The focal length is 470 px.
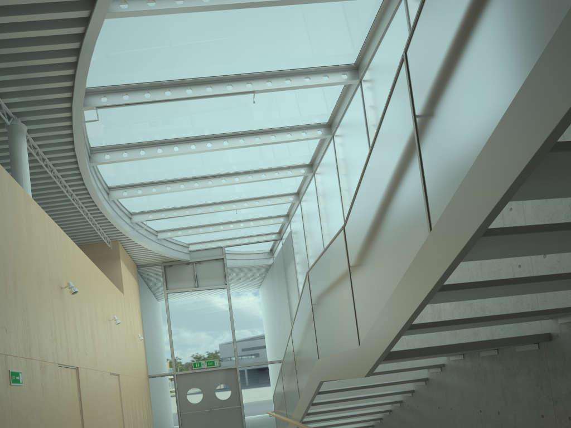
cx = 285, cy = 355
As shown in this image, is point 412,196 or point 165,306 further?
point 165,306

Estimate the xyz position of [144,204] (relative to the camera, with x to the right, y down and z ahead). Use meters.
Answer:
(-3.34, -3.60, 11.25)

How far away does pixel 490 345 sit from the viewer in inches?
148

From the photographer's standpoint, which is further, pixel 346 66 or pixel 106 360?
pixel 106 360

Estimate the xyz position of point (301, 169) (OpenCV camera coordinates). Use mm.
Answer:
(358, -4212, 10686)

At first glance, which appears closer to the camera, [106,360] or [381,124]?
[381,124]

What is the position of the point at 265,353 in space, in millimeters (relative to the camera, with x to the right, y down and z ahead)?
(-644, -69, 15416)

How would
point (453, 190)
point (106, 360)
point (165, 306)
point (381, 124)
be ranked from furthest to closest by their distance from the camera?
point (165, 306), point (106, 360), point (381, 124), point (453, 190)

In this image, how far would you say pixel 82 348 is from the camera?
748cm

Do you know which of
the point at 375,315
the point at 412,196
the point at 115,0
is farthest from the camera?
the point at 115,0

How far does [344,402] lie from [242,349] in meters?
5.83

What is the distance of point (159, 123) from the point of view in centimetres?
788

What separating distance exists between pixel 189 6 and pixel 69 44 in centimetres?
137

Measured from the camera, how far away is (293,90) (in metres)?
7.65

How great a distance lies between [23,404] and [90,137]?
513 centimetres

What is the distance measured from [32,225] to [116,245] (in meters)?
6.48

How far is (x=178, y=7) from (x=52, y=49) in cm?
144

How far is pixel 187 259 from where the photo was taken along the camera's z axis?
15115 mm

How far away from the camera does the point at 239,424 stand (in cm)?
1517

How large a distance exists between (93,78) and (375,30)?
12.8ft

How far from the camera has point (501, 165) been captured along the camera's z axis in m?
1.81

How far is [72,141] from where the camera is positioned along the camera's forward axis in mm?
7107

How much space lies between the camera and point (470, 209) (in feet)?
6.70
